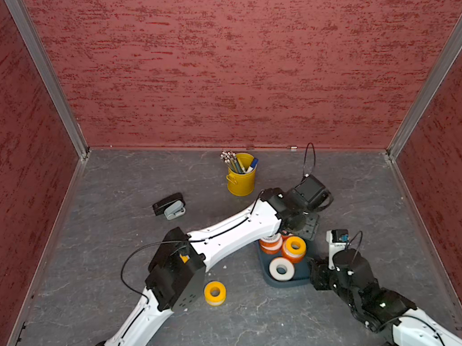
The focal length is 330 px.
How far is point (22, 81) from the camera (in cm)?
90.6
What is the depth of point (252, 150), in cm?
125.7
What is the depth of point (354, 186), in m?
1.133
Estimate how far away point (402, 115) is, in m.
1.150
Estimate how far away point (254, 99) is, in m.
1.097
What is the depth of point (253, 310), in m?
0.861
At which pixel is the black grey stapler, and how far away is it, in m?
(173, 207), 1.019 m
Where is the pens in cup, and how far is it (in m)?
(229, 157), 0.979 m
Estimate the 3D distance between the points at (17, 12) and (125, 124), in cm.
45.0
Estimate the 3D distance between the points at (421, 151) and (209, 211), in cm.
75.2
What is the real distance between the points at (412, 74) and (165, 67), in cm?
77.5
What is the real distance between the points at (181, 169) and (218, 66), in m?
0.384
